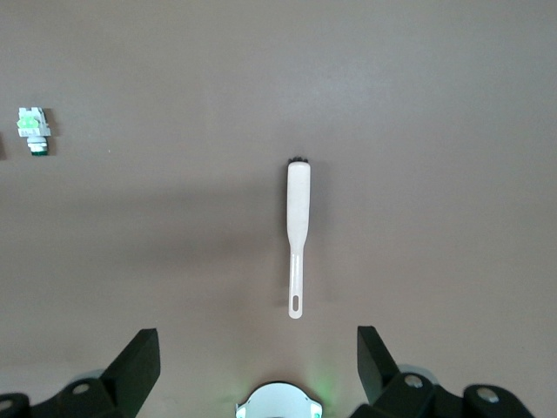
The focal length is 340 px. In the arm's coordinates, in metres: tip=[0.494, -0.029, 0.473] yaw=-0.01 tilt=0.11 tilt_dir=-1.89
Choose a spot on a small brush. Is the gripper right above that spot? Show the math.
Small brush: at (298, 167)
Where the gripper would land: (280, 185)
Offset right in the picture ≈ 0.034 m
Offset up in the picture ≈ 0.038 m
Picture right, in the arm's axes = (cos(yaw), sin(yaw)) = (cos(-0.01), sin(-0.01)) = (1.000, -0.010)
Picture up, in the arm's axes = (-sin(yaw), cos(yaw)) = (0.010, 1.000)
Move = offset right × picture right + offset up × picture up = 0.034 × (1.000, -0.010) + 0.038 × (0.010, 1.000) = (0.034, 0.038) m
New position = tip + move = (0.494, -0.029) + (0.034, 0.038) = (0.528, 0.009) m
Distance to move = √(0.034² + 0.038²) = 0.051 m
Lined up (within 0.02 m)? 0.051 ≥ 0.02, so no
